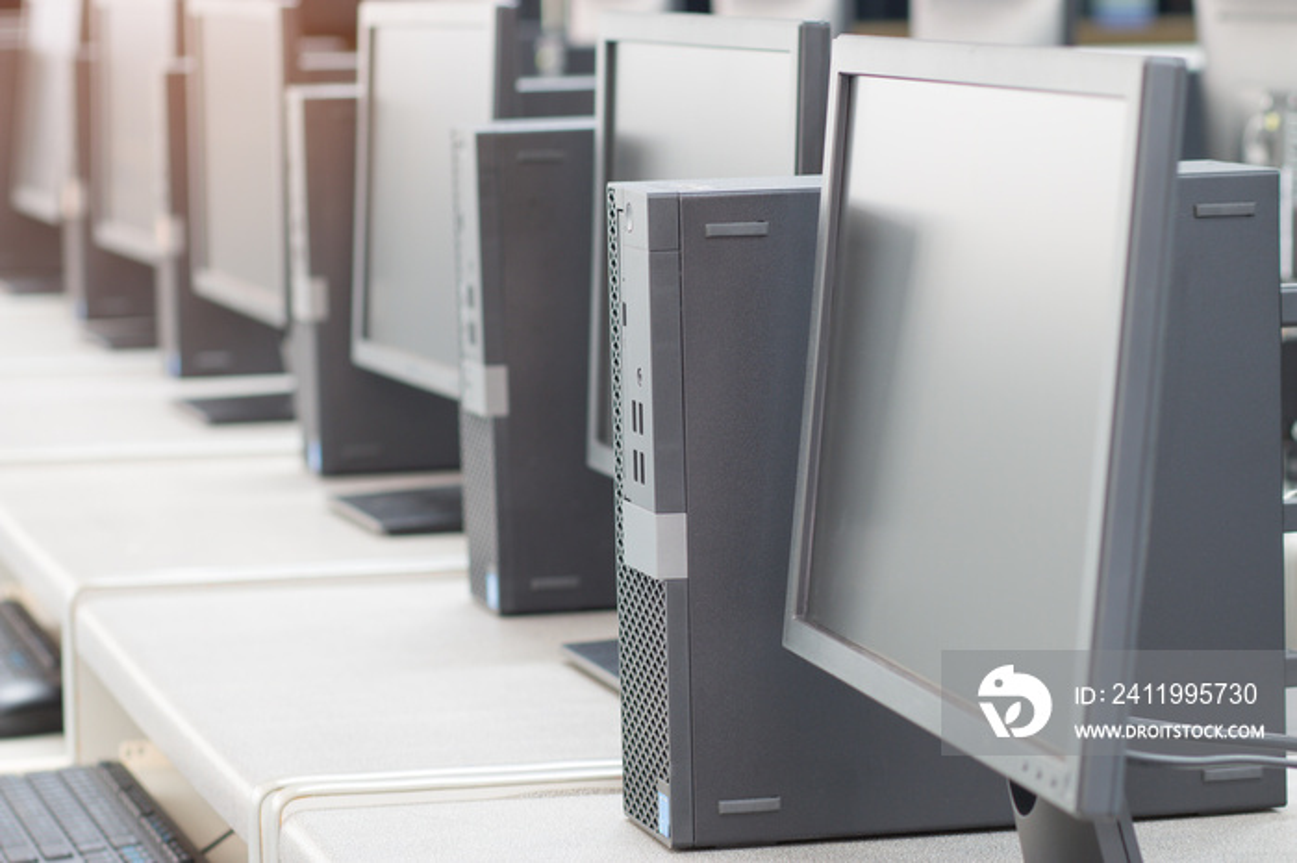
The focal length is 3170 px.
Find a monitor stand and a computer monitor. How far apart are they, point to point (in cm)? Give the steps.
Monitor stand: at (404, 510), depth ≈ 212.9 cm
Computer monitor: at (990, 399), depth ≈ 123.0 cm
Offset across the image ≈ 30.3 cm
Depth offset = 212.9 − 123.0 = 89.9 cm
Straight-line distance = √(offset across the image² + depth offset²) = √(30.3² + 89.9²) = 94.9 cm
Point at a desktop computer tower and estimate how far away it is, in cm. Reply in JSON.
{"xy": [736, 521], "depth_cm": 139.4}
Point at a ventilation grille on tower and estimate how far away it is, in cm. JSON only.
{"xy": [634, 619], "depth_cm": 142.8}
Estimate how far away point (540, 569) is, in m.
1.850
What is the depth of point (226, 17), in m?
2.596
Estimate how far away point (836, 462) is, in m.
1.345
